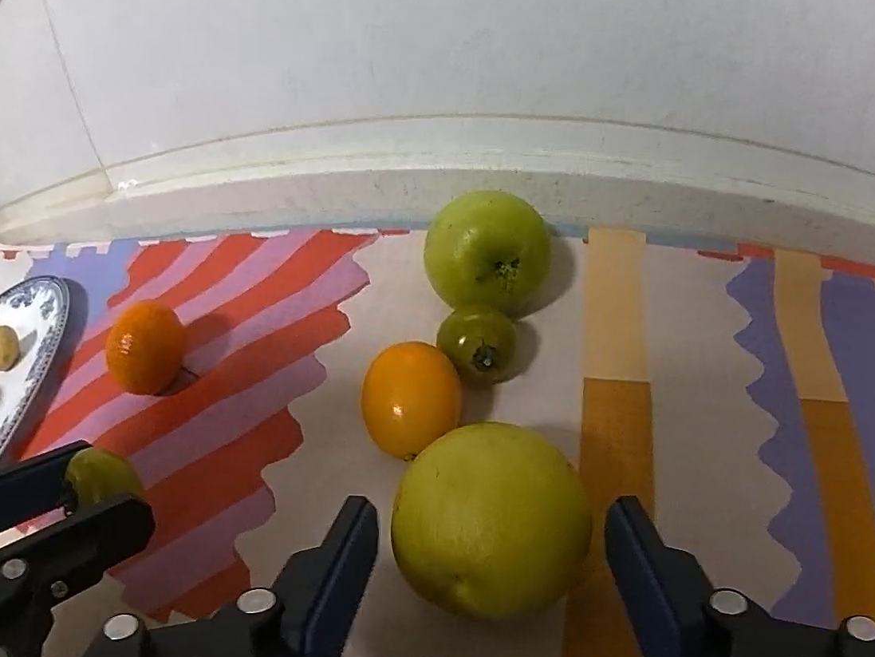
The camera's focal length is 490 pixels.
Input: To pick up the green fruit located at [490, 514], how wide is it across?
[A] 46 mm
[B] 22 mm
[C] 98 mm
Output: A
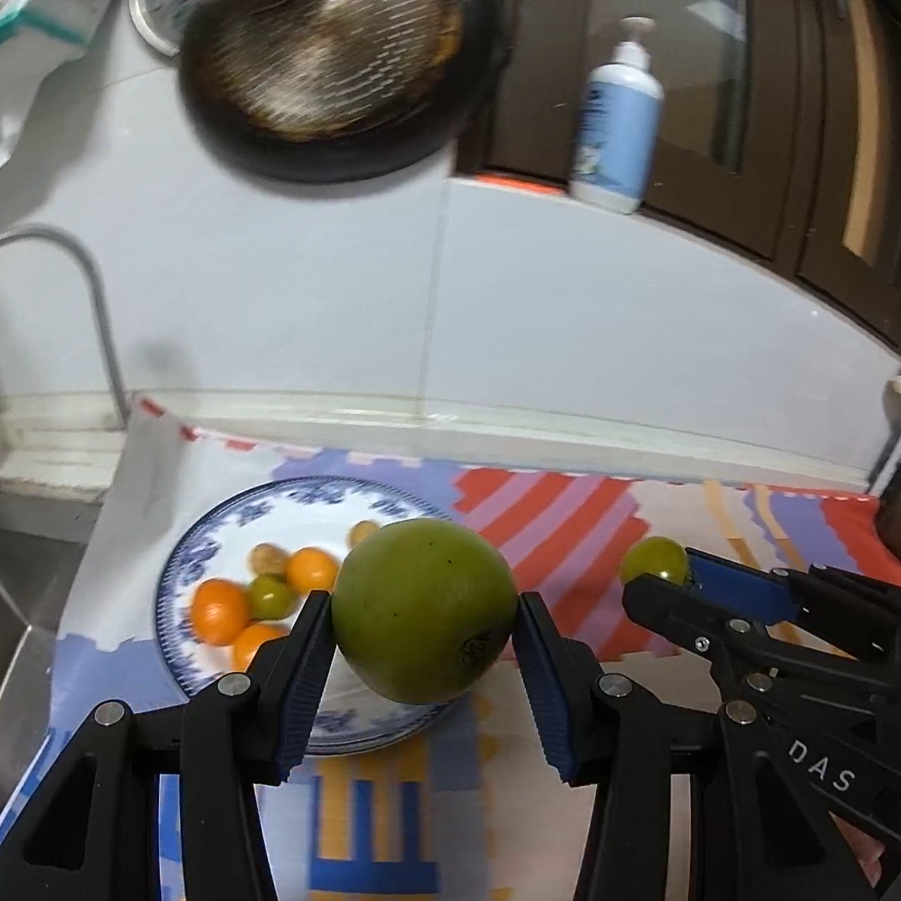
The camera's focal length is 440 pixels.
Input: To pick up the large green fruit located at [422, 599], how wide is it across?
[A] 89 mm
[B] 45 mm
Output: B
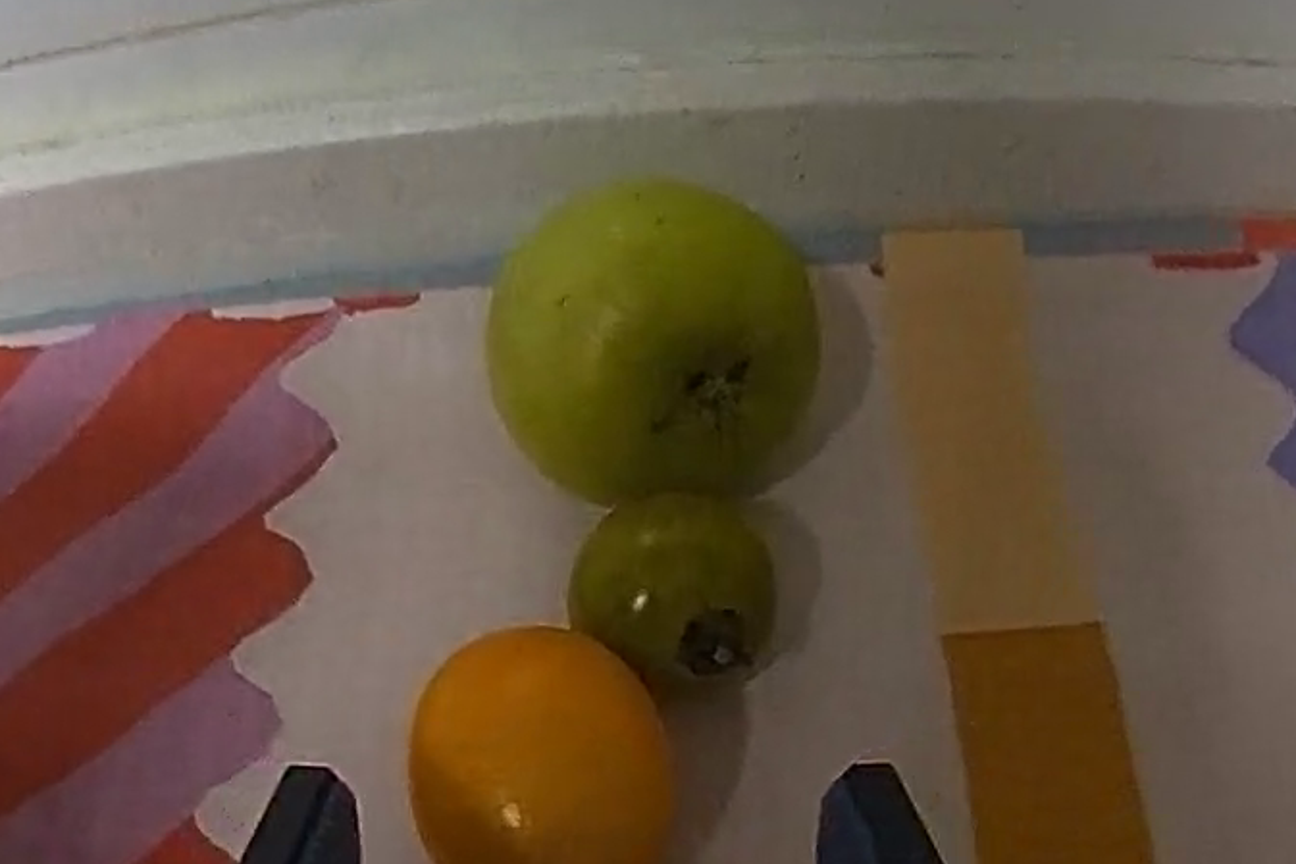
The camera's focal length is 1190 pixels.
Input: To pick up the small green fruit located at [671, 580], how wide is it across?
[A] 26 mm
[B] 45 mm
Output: A
